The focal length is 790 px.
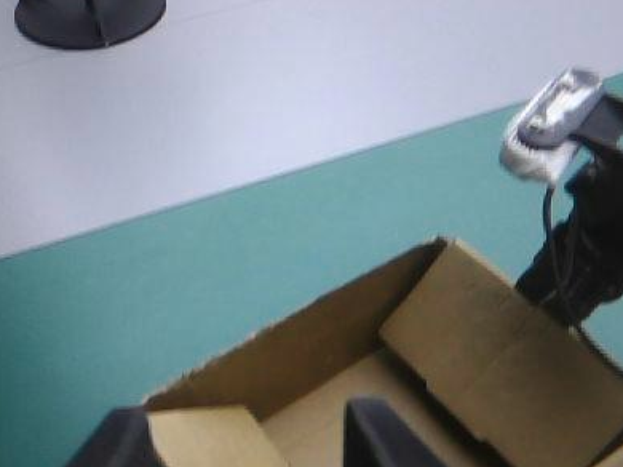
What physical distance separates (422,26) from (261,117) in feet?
2.333

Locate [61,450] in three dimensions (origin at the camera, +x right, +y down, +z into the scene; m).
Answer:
(-0.194, 0.169, 0.599)

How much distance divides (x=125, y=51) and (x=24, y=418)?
2.050m

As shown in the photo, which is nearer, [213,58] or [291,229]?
[291,229]

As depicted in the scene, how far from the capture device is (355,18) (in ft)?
8.718

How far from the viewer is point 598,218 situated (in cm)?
50.3

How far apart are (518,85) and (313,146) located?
2.147 ft

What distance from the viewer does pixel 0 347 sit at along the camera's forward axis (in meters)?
0.668

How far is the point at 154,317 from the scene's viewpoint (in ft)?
2.302

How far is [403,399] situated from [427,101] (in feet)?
5.780

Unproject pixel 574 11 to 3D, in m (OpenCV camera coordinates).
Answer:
(0.842, -0.716, 2.688)

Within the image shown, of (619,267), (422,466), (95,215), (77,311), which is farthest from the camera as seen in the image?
(95,215)

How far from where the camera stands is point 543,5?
2.722 metres

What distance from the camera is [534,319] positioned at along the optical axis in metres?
0.568

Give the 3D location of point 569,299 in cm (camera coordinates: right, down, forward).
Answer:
(16.5, 4.3, 53.0)

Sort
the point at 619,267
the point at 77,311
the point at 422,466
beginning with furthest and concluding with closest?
the point at 77,311 → the point at 619,267 → the point at 422,466

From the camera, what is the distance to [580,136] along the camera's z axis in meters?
0.488

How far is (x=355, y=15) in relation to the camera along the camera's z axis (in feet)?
8.778

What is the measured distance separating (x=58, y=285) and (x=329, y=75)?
1784 millimetres

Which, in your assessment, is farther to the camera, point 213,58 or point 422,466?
point 213,58

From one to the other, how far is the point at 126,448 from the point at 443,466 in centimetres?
3.9

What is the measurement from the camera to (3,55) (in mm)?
2482

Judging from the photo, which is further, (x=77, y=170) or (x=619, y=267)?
(x=77, y=170)
